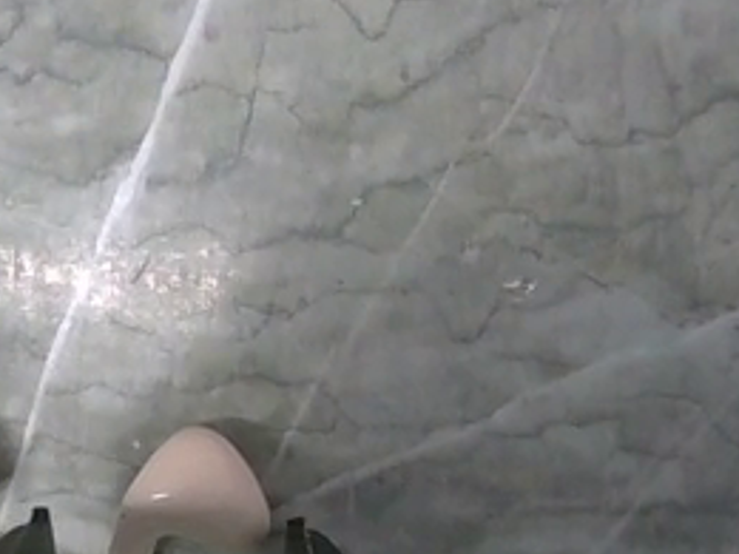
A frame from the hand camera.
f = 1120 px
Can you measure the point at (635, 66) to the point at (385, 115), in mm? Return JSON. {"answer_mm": 27}
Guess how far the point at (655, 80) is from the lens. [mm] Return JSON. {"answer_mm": 128}
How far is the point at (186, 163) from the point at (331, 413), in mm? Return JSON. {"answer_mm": 37}
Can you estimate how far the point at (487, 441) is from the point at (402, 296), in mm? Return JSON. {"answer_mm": 22}
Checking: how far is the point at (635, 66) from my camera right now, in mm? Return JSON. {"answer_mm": 128}
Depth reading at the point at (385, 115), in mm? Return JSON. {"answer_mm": 134}
